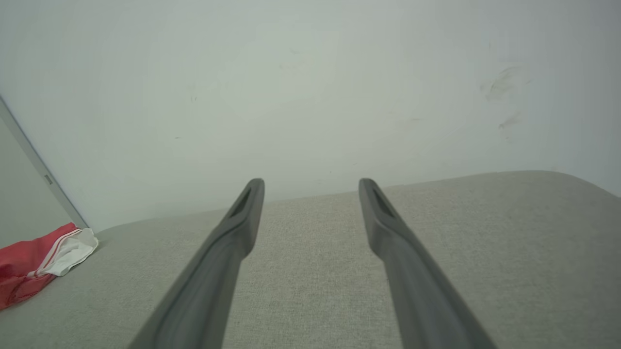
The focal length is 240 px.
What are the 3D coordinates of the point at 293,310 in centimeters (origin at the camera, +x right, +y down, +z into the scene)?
(-1.6, 15.0, 25.2)

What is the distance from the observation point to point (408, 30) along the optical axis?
0.50 meters

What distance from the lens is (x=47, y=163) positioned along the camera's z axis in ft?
2.73

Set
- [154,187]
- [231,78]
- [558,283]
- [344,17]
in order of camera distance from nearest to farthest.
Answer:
[558,283] < [344,17] < [231,78] < [154,187]

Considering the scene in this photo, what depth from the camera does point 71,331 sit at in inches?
11.71

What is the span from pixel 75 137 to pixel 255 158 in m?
0.64

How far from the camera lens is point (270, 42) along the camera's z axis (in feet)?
1.82

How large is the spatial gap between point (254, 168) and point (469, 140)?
1.874 feet

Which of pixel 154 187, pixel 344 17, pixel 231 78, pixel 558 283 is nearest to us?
pixel 558 283

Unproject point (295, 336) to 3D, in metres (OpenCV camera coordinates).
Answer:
(-0.013, 0.161, 0.227)

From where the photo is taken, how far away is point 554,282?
0.695 ft

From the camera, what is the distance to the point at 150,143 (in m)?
0.72

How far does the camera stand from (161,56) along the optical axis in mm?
608

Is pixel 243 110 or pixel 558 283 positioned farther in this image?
pixel 243 110

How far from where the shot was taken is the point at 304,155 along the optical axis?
65.6 cm

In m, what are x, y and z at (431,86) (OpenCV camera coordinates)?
(0.280, -0.195, 0.536)

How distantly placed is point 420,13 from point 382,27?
81mm

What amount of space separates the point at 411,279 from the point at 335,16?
58.0cm

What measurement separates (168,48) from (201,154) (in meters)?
0.29

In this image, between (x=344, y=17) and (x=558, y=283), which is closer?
(x=558, y=283)

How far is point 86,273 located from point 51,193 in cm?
69.4

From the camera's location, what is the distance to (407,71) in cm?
53.2

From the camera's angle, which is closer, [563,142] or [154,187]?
[563,142]
